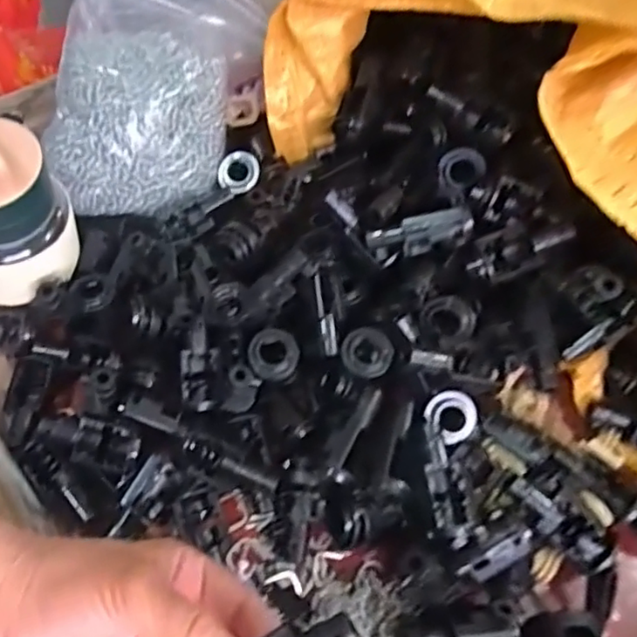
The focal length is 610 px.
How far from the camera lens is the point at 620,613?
369 millimetres

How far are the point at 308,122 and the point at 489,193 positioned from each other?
0.427 feet

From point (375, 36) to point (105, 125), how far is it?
187 mm

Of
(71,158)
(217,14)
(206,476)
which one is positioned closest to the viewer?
(206,476)

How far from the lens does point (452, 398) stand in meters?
0.345

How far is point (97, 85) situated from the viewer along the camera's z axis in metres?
0.346

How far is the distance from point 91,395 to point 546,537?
0.792ft

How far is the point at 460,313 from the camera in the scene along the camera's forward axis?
0.352m

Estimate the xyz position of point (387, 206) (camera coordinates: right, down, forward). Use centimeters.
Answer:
(3.3, -6.3, 34.9)

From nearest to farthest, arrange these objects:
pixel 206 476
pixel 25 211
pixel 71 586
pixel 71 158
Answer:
pixel 71 586 < pixel 25 211 < pixel 206 476 < pixel 71 158

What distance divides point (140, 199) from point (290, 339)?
138 millimetres

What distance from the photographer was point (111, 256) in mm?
374

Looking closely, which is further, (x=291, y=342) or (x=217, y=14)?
(x=217, y=14)

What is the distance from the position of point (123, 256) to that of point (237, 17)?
18.1cm

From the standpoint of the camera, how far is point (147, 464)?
0.314 meters

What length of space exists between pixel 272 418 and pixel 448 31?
0.270m

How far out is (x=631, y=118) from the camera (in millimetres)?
349

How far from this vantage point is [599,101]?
0.353m

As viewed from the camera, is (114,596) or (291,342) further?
(291,342)

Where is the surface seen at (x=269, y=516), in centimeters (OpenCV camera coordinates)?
(-3.2, 10.8, 34.4)

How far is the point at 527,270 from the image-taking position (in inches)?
13.91

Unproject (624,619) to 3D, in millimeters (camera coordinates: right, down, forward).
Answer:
(150, 154, 367)

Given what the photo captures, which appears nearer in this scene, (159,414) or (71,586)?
(71,586)
